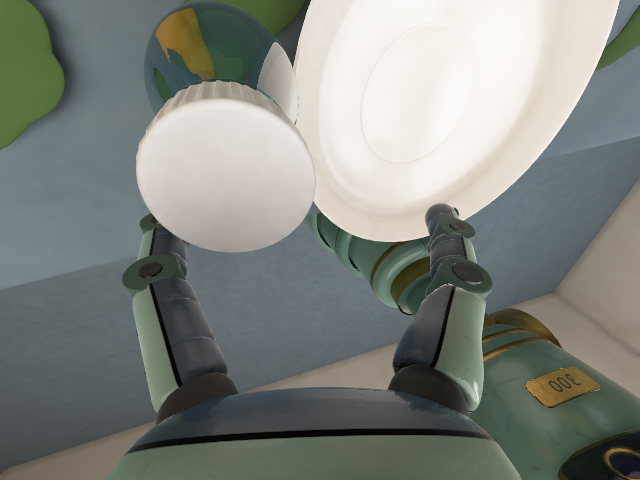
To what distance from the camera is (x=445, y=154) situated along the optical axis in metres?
0.266

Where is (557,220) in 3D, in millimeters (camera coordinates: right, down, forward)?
(1716, -141, 1724)

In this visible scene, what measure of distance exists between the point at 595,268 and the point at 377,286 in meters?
2.781

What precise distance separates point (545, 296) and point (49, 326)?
150.63 inches

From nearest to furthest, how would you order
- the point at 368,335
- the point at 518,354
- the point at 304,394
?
1. the point at 304,394
2. the point at 518,354
3. the point at 368,335

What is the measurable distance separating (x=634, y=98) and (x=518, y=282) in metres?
2.356

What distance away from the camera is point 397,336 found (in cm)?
215.8

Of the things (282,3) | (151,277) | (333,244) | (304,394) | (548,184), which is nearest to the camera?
(304,394)

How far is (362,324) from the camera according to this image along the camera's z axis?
1.891 meters

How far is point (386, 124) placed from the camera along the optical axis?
23.1cm

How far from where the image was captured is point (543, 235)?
1.792 meters

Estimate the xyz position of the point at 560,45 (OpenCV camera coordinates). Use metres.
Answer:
(0.202, -0.163, 0.200)

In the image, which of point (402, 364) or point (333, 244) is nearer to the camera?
point (402, 364)

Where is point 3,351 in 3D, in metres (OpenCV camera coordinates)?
(-1.589, 0.560, 1.198)

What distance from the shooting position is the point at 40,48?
14.9 centimetres

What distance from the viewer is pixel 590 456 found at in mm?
179

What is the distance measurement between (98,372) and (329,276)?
5.018 feet

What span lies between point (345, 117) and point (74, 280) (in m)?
1.444

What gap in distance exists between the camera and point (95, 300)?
3.800ft

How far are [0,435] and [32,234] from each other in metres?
2.637

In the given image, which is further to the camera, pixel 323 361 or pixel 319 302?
pixel 323 361

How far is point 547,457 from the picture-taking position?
0.637 ft
